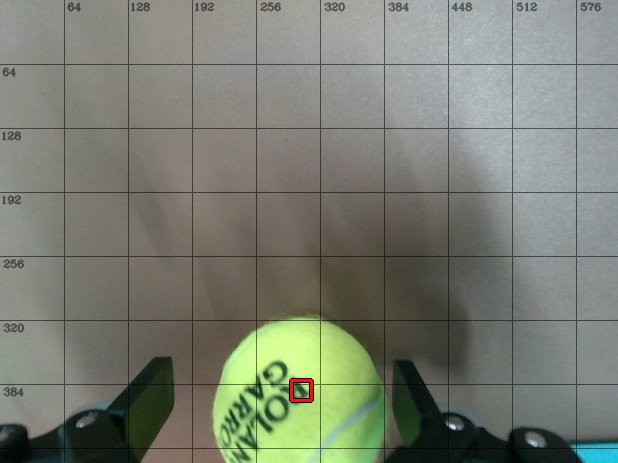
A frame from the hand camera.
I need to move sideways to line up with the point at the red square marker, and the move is 7 mm right.
